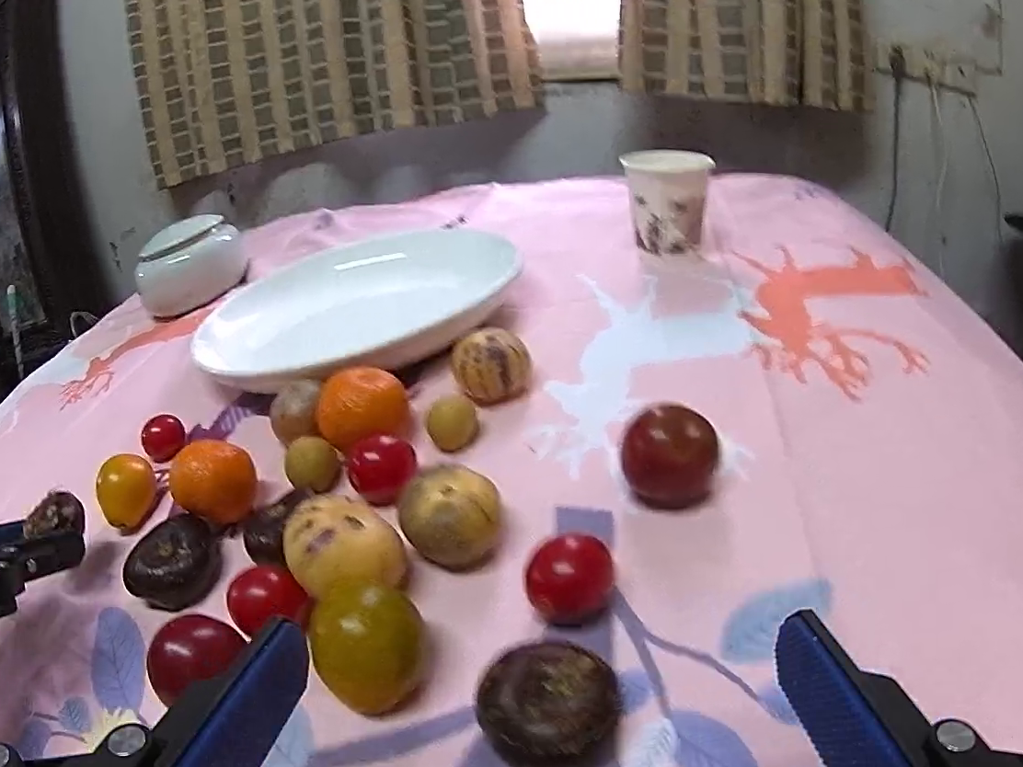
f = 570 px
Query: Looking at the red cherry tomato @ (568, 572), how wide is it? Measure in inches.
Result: 1.1 in
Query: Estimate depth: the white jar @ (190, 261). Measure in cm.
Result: 48.7 cm
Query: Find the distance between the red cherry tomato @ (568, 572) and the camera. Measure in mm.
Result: 179 mm
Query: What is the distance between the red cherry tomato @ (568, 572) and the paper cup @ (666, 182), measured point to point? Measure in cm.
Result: 32.1 cm
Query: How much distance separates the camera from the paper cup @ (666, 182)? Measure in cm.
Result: 37.6 cm
